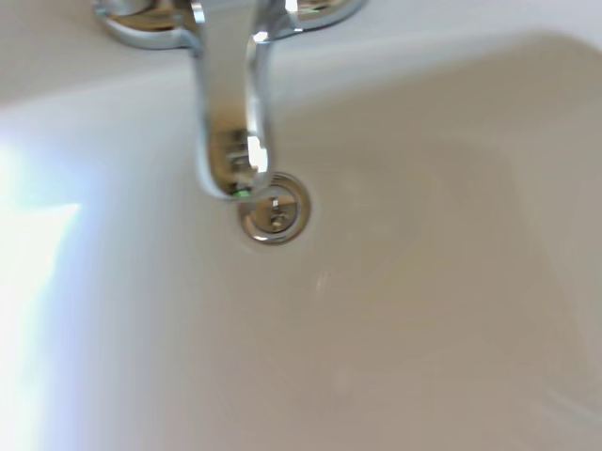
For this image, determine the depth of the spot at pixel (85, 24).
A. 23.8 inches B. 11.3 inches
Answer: B.
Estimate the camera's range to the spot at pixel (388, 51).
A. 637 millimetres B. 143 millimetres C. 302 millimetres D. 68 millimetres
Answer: C.
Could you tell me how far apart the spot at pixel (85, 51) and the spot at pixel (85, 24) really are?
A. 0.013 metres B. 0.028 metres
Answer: A.
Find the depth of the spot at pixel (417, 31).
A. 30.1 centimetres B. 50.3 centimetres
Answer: A.
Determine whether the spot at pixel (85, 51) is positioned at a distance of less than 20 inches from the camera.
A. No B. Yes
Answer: B.
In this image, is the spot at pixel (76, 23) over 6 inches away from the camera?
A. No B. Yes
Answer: B.
